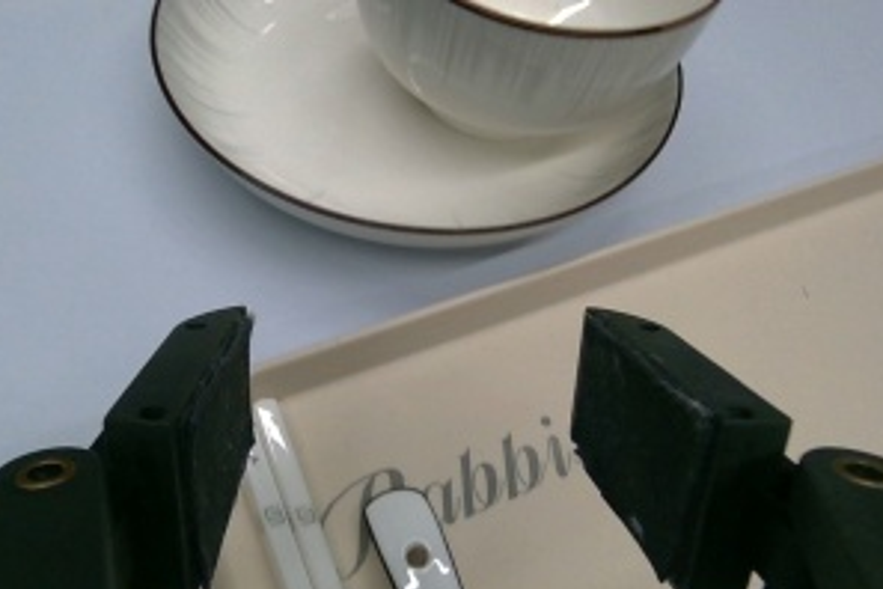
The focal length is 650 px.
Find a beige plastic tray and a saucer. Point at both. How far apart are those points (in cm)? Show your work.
Beige plastic tray: pixel (827, 290), depth: about 21.7 cm
Saucer: pixel (286, 96), depth: about 23.7 cm
Offset in the image plane: about 20.0 cm
Depth offset = 23.7 - 21.7 = 2.0 cm
Total distance = sqrt(offset in the image plane^2 + depth offset^2) = sqrt(20.0^2 + 2.0^2) = 20.1 cm
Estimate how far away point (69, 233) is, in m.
0.21
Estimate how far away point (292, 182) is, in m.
0.21
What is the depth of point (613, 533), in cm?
17.3
